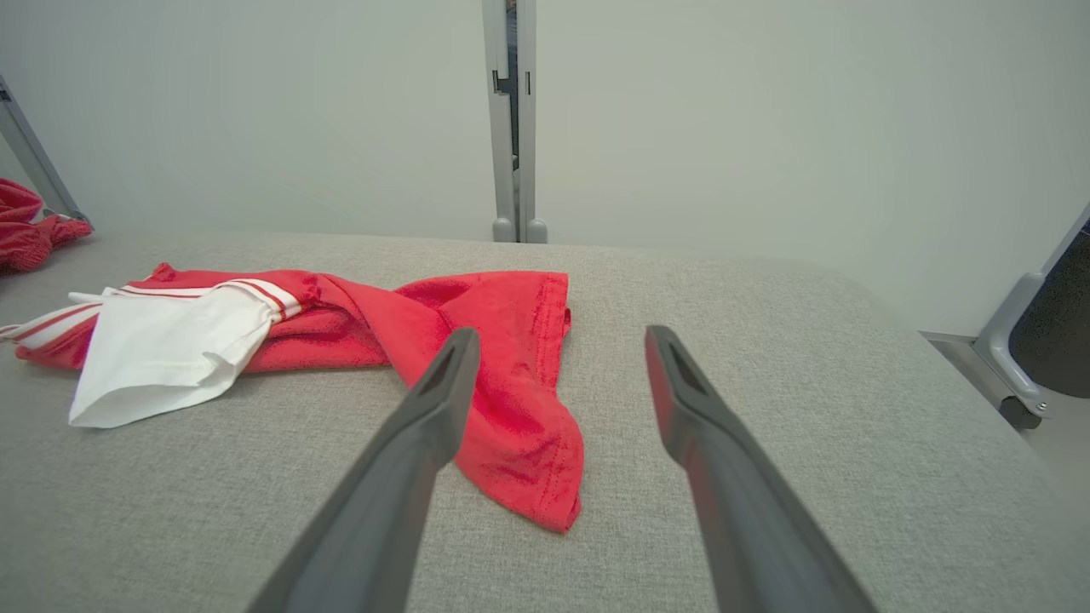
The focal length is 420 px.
open gripper how much for the white sleeve?
=> Roughly 0.117 m
distance camera the white sleeve
=> Roughly 0.276 m
